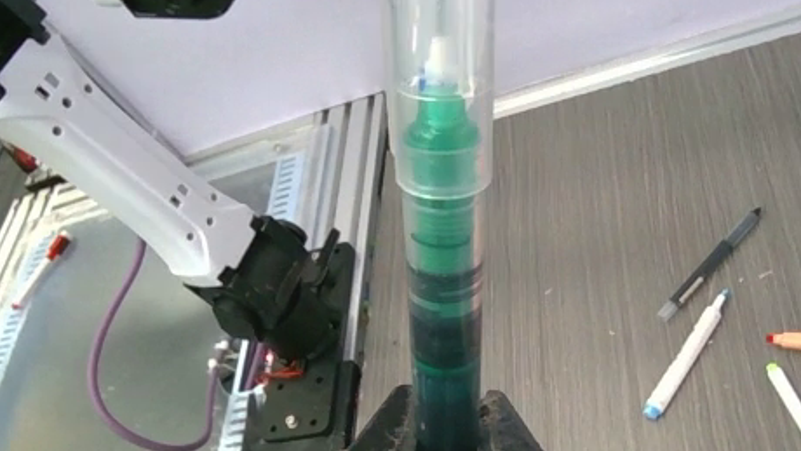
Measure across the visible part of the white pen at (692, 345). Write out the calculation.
Physical size ≈ 11.4 cm
Endpoints: (648, 418), (728, 289)
Apparent size = √((728 - 648)² + (418 - 289)²) = 152 px
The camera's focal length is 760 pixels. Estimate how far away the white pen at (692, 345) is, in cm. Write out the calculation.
Distance = focal length × physical size / apparent size = 760 × 11.4 / 152 = 57.0 cm
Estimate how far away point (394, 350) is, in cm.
65.6
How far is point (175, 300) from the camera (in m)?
0.80
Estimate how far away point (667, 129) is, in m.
0.66
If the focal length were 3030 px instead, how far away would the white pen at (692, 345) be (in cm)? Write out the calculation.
Distance = focal length × physical size / apparent size = 3030 × 11.4 / 152 = 227.2 cm
